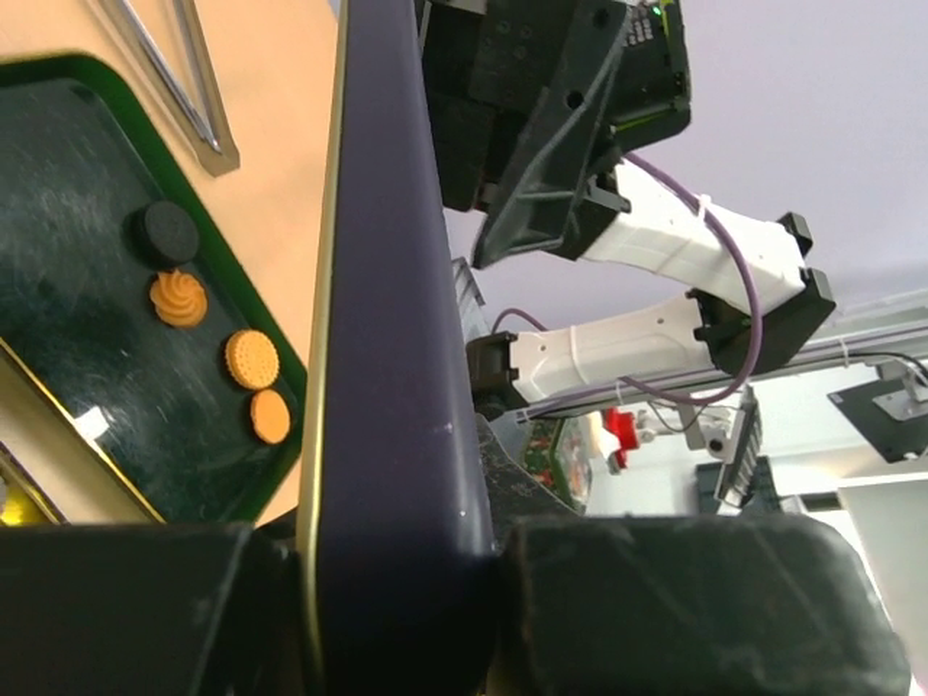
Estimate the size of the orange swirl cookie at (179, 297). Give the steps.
Physical size ≈ 3.8 cm
Edges: (170, 325), (187, 274)
Apparent size = √((187 - 170)² + (325 - 274)²) = 54 px
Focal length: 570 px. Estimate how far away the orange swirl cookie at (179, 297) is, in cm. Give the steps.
Depth = focal length · physical size / apparent size = 570 · 3.8 / 54 = 40.1 cm
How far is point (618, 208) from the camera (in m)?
0.38
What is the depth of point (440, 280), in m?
0.07
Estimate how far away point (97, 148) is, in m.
0.37
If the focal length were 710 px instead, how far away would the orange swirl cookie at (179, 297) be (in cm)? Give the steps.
Depth = focal length · physical size / apparent size = 710 · 3.8 / 54 = 50.0 cm
